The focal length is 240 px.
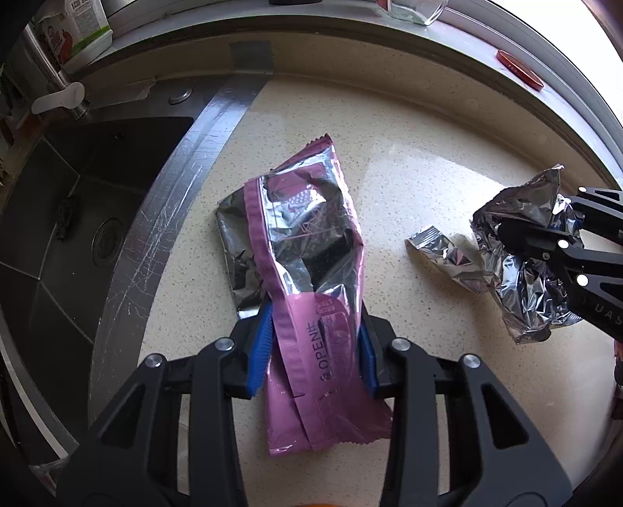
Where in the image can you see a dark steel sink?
[81, 218]

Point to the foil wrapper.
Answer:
(522, 265)

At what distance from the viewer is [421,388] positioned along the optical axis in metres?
0.054

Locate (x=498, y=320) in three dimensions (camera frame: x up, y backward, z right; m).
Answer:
(-0.066, -0.164, 0.170)

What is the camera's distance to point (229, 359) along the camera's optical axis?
0.069m

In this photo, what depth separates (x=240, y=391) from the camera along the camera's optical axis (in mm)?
60

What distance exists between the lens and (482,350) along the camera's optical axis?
156 mm

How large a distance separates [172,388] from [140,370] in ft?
0.042

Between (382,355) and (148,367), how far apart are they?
80mm

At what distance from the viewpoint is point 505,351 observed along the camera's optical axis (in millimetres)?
155

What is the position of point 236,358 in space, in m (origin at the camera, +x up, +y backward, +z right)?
(-0.037, -0.071, -0.025)

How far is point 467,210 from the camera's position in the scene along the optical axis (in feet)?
0.624

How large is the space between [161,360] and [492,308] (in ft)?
0.780

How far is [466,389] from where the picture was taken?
5.4cm

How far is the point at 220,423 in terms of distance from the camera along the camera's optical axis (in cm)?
4.5
